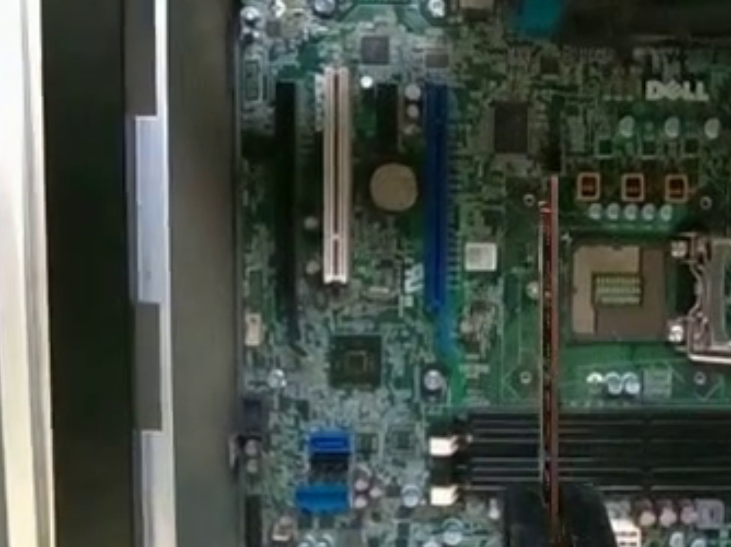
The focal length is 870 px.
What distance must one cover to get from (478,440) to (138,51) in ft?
0.711

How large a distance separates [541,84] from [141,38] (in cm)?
18.9

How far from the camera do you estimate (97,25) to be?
21.0 centimetres

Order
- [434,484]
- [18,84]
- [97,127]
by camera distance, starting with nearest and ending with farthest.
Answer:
[97,127] → [434,484] → [18,84]

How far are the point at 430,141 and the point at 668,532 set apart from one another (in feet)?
0.642

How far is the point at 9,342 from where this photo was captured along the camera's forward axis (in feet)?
1.303

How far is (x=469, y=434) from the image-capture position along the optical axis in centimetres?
36.1

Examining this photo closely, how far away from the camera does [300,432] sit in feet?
1.232

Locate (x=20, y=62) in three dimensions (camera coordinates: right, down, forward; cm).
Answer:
(-14.3, -8.9, 38.6)

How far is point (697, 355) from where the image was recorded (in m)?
0.350

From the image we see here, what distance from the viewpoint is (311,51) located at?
0.363 m

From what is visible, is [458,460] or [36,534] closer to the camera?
[458,460]

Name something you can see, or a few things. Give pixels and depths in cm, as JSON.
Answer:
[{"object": "CPU socket", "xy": [631, 292], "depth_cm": 35.5}]

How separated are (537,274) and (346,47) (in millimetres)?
123

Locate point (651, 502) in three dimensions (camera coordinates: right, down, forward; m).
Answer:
(0.122, 0.098, 0.357)

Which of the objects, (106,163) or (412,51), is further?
(412,51)

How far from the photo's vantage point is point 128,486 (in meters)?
0.220

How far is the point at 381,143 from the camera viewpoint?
1.179 ft
